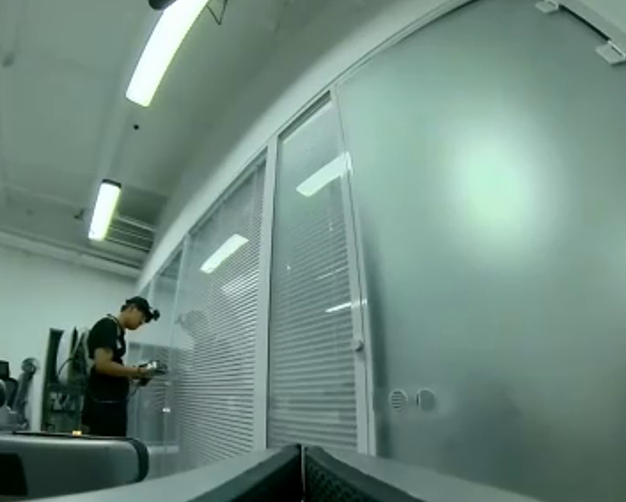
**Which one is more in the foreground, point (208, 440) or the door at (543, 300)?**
The door at (543, 300).

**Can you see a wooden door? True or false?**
False.

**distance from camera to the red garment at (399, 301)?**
I can't tell, because I don't see any red garment.

